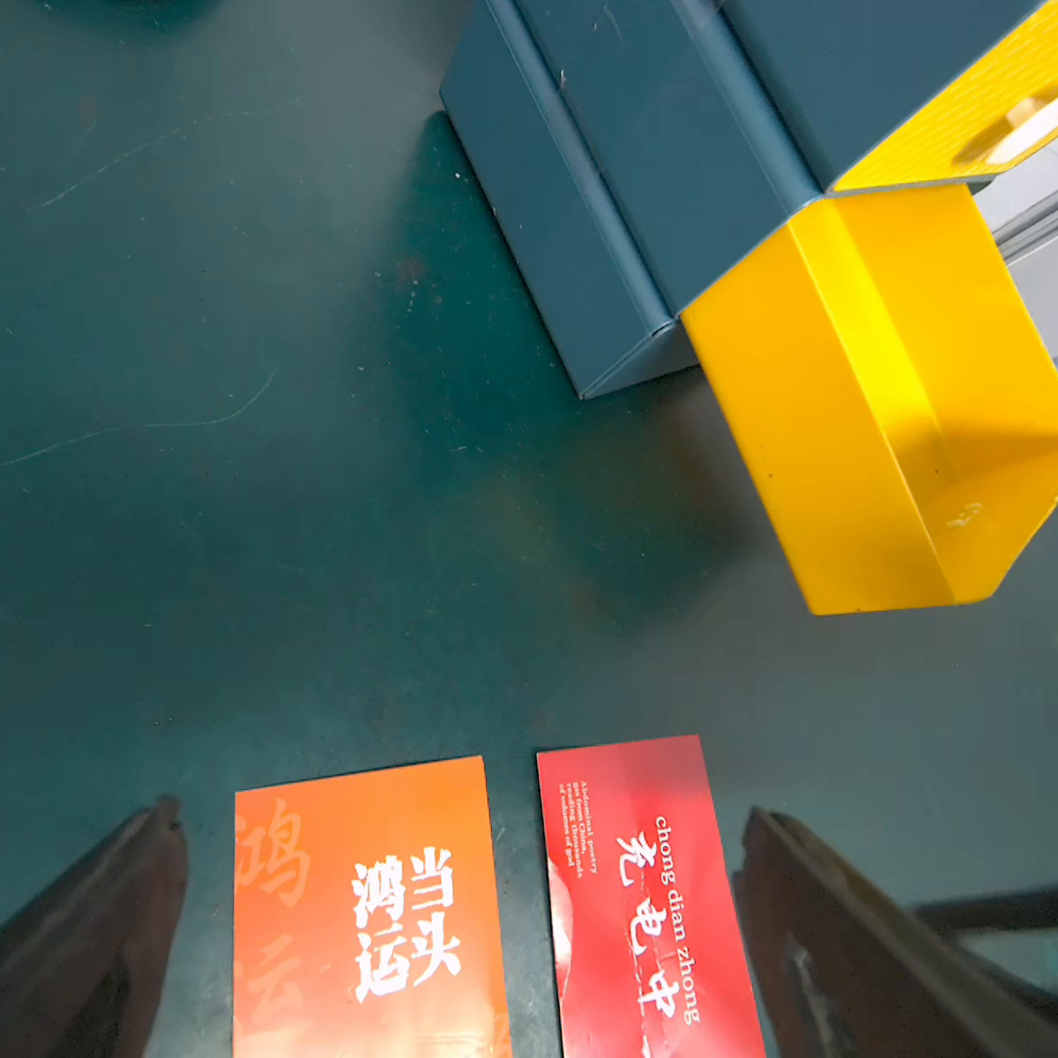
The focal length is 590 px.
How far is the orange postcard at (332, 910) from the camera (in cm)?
22.0
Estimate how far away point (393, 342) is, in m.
0.290
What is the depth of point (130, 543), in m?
0.219
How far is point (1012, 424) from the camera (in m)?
0.322
